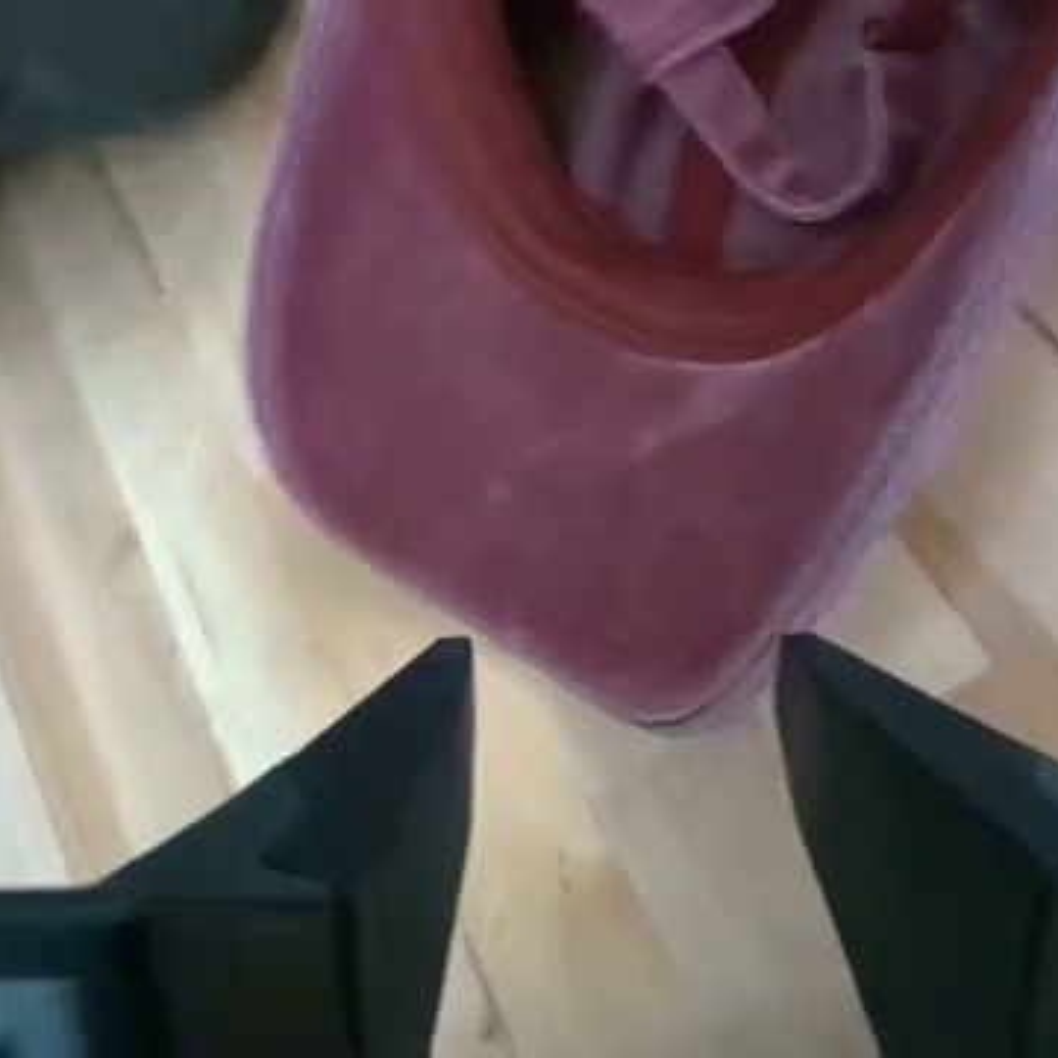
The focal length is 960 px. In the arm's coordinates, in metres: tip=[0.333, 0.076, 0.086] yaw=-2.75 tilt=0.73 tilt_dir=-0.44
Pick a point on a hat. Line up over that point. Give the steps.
Hat: at (665, 221)
Going straight down, the gripper lands at: (856, 685)
Gap right in the image ≈ -0.035 m
Gap up in the image ≈ 0.102 m
Image right, in the arm's axes = (cos(yaw), sin(yaw)) = (cos(-2.75), sin(-2.75)) = (-0.924, -0.382)
Image up, in the arm's axes = (-sin(yaw), cos(yaw)) = (0.382, -0.924)
Move = gap right × image right + gap up × image up = -0.035 × (-0.924, -0.382) + 0.102 × (0.382, -0.924) = (0.071, -0.081) m
Target = tip + move = (0.333, 0.076) + (0.071, -0.081) = (0.404, -0.005) m
Length of the move = √(0.071² + (-0.081)²) = 0.108 m
Lined up before moving (within 0.02 m)? 0.108 ≥ 0.02, so no
